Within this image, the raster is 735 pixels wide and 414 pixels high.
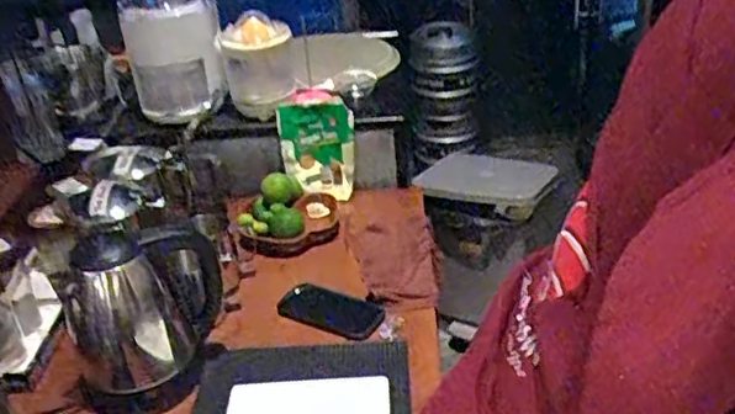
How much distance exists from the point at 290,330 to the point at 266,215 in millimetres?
303

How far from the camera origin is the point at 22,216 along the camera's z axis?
1285 millimetres

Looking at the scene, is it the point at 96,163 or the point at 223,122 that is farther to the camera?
the point at 223,122

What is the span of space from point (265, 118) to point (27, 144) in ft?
1.449

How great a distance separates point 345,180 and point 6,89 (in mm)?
635

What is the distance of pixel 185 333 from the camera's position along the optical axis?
109.9 centimetres

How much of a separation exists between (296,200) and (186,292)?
0.405 metres

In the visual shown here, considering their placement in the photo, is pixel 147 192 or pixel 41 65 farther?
pixel 41 65

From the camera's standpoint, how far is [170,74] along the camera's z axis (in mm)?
1414

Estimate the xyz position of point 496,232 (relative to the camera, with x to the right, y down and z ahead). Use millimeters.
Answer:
(329, 65, 1902)

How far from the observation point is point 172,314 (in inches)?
42.07

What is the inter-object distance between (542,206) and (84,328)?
1.320 meters

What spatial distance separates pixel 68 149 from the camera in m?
1.384

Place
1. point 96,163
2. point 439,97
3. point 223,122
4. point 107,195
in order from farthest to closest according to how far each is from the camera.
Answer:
point 439,97 > point 223,122 > point 96,163 > point 107,195

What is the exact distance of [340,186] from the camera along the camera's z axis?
150.0 centimetres

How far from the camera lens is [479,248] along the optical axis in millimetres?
1866

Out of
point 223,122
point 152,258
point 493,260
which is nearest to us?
point 152,258

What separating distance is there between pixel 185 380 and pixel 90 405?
0.449ft

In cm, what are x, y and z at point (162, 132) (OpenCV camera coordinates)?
(-42.6, -15.5, 154.3)

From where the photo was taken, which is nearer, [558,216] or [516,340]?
[516,340]

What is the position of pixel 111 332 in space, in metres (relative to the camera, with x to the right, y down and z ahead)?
(-0.347, 0.170, 1.009)

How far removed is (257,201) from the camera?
55.97 inches

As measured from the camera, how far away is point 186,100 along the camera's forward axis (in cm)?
155.9
